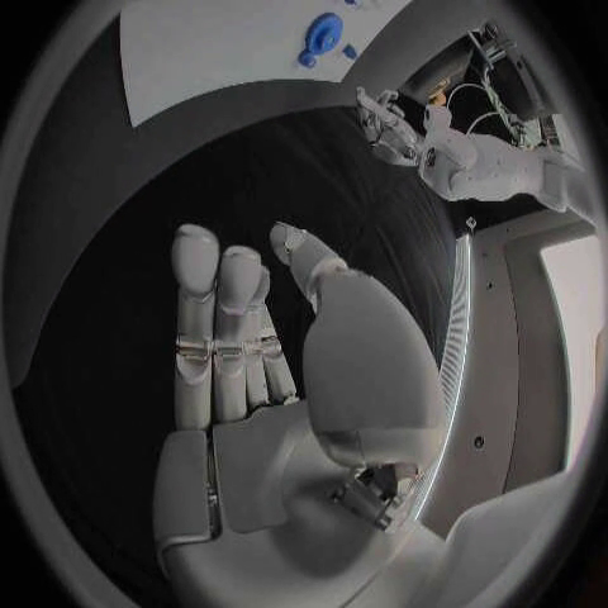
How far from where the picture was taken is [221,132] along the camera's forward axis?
0.205 metres
